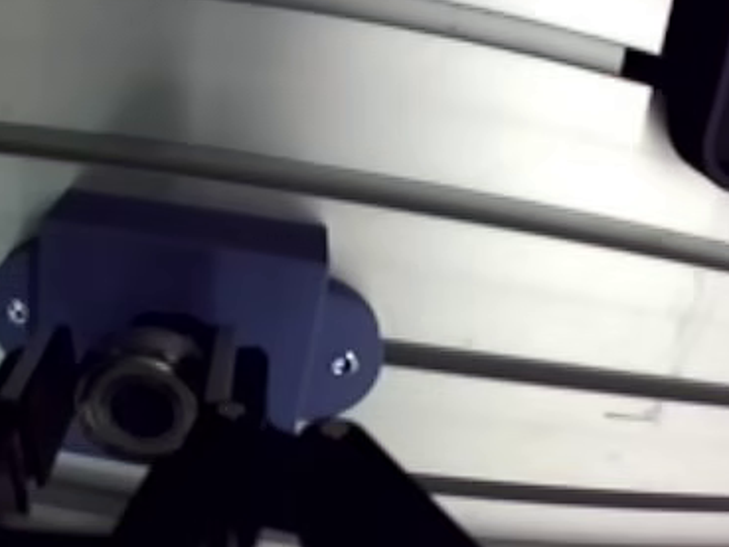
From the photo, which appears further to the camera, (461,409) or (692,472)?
(692,472)

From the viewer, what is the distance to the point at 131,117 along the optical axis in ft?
0.636

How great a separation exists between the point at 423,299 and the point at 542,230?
0.134 ft

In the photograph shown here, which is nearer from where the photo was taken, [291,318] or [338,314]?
[291,318]

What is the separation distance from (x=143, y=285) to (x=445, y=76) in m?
0.096

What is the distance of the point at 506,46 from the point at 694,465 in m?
0.170

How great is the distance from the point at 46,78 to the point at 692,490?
266 mm

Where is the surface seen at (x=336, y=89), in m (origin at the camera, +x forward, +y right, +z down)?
(0.196, -0.007, -0.048)

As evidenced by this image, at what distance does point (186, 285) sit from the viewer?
189mm

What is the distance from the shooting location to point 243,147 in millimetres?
200

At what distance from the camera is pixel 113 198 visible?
0.200 meters

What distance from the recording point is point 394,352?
0.236m

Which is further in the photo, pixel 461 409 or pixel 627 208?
pixel 461 409

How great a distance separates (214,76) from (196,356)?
7.3 cm

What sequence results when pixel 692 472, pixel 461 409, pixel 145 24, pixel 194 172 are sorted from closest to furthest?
pixel 145 24 < pixel 194 172 < pixel 461 409 < pixel 692 472

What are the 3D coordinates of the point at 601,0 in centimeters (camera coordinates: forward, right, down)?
(18.9, 6.5, -7.3)

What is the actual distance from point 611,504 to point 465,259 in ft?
0.402

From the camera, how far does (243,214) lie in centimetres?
20.6

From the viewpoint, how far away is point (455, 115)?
0.200 m

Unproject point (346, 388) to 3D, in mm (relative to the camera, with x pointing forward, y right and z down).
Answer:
(222, -5, 34)

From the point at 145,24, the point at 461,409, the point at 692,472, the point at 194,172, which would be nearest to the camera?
the point at 145,24

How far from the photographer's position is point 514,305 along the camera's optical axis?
0.226 m

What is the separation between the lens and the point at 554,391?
0.241 metres
